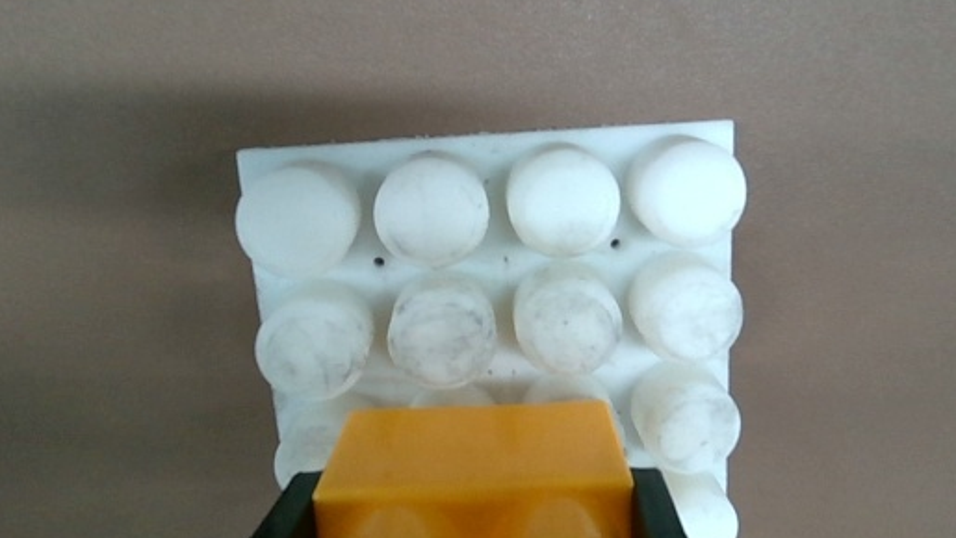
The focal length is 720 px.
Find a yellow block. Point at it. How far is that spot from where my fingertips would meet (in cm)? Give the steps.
Where the fingertips would meet: pixel (480, 500), depth ≈ 16.4 cm
Yellow block: pixel (472, 509), depth ≈ 13.5 cm
Ahead = object depth − fingertip depth = 13.5 − 16.4 = -2.9 cm
Right of the fingertips ≈ 0.0 cm
Down from the fingertips ≈ -0.9 cm
Distance = √(ahead² + right² + down²) = √((-2.9)² + 0.0² + (-0.9)²) = 3.0 cm
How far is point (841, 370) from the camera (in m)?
0.22
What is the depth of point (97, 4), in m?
0.17
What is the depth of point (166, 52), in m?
0.18
